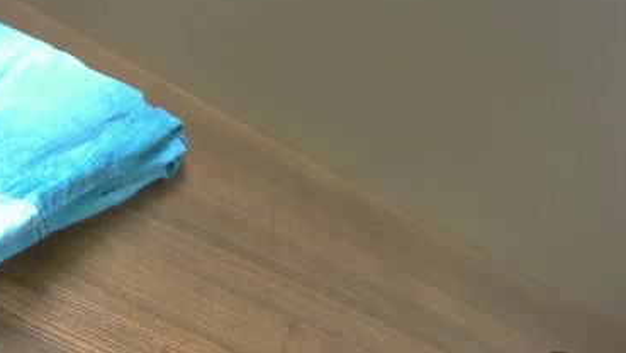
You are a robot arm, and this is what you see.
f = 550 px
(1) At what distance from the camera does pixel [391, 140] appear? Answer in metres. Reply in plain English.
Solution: I'd say 0.625 meters.
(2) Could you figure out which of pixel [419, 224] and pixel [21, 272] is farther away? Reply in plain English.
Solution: It would be pixel [419, 224].
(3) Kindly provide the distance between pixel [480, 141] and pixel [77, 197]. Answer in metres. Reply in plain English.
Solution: About 0.447 meters, straight-line.
